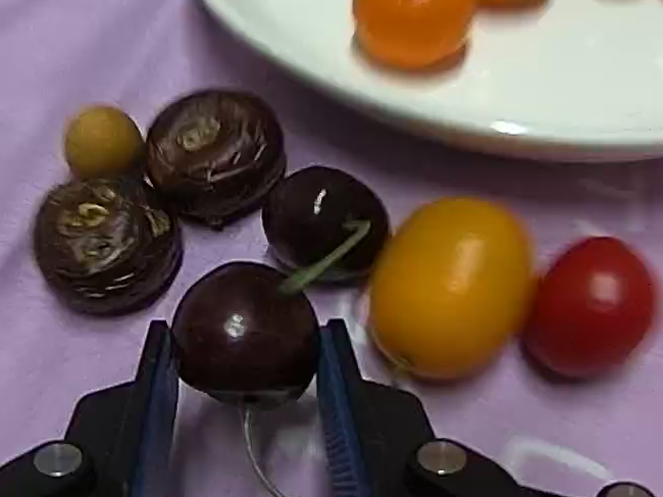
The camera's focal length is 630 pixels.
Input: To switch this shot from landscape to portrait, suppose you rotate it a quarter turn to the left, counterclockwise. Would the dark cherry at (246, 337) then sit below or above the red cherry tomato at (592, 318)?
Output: Below
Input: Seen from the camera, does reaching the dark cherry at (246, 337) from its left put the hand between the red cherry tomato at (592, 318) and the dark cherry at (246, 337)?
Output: No
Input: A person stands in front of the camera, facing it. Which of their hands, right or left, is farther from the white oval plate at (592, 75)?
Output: Right
